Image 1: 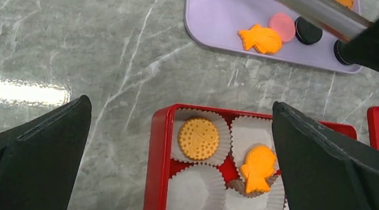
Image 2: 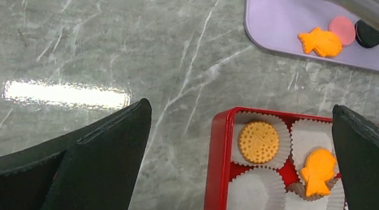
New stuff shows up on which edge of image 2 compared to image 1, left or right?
Left
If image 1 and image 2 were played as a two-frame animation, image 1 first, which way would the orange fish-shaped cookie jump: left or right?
Right
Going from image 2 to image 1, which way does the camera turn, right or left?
Right
